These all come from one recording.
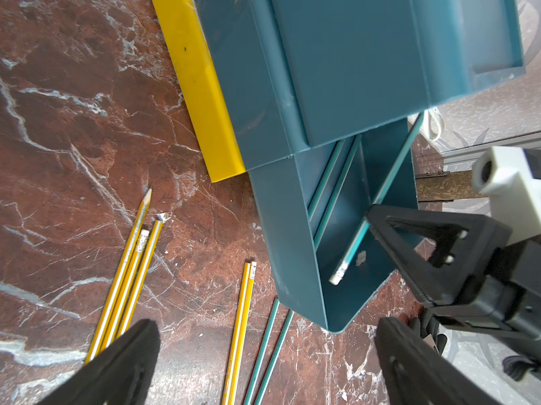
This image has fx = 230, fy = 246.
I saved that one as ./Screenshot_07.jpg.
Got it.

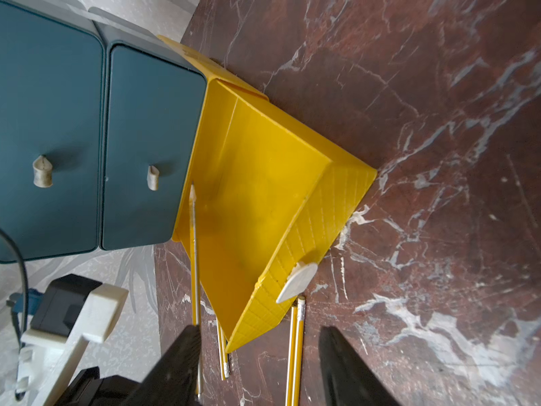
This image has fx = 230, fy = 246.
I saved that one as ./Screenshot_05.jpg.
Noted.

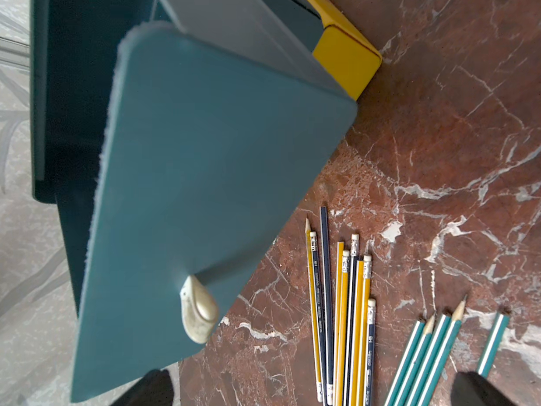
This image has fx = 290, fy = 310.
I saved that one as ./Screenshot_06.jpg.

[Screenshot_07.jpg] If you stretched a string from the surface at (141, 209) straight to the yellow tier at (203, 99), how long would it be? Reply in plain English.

roughly 4.4 inches

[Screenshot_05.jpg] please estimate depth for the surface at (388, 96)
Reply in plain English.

6.5 inches, roughly.

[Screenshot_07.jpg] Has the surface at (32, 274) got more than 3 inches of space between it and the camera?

Yep

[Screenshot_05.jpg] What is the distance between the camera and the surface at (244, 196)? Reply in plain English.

Roughly 11.2 inches from the viewpoint.

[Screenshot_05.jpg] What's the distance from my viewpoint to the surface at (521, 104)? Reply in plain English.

Somewhere near 4.7 inches.

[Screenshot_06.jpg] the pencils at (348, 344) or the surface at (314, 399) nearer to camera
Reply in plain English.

The pencils at (348, 344), I think.

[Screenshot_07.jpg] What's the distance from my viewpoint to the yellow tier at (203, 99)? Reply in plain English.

About 8.1 inches.

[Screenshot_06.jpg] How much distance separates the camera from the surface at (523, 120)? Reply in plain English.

Around 6.6 inches.

